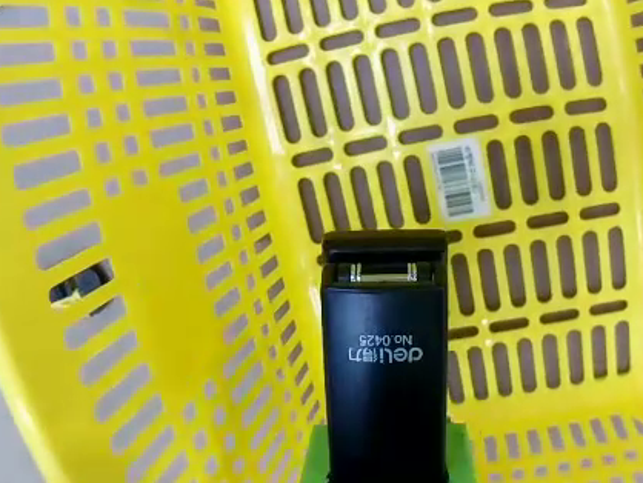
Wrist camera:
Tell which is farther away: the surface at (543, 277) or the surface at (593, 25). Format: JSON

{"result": "surface at (543, 277)"}

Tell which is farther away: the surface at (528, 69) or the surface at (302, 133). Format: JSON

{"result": "surface at (302, 133)"}

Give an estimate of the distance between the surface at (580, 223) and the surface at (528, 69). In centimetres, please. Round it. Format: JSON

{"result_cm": 7}

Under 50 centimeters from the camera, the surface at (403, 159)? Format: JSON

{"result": true}

